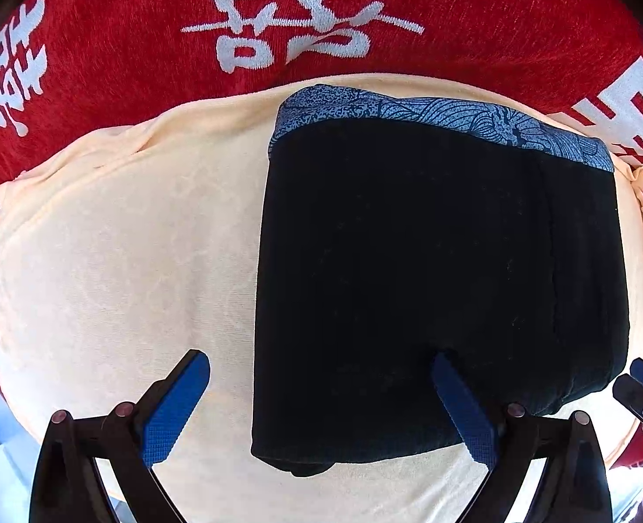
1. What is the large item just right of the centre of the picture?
It is a folded piece of black cloth with a blue patterned band along its top edge.
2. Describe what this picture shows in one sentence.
A folded black cloth with a blue patterned edge lies on a cream fabric surface, with red fabric bearing white lettering behind it and black gripper fingers with blue pads in the foreground.
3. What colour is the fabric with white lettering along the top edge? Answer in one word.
Red
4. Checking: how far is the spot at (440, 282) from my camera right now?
About 4 inches.
